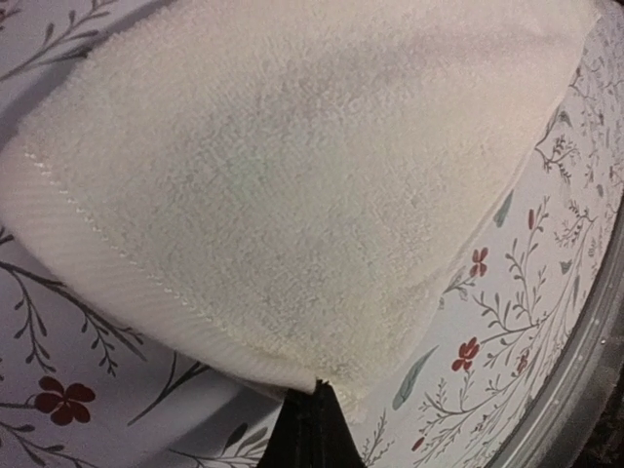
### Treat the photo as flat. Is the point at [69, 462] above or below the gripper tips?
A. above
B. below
B

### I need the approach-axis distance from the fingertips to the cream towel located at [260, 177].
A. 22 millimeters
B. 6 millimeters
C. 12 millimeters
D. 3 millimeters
A

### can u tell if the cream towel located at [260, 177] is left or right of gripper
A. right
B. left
B

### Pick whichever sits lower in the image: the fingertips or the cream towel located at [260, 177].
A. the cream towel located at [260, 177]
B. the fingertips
B

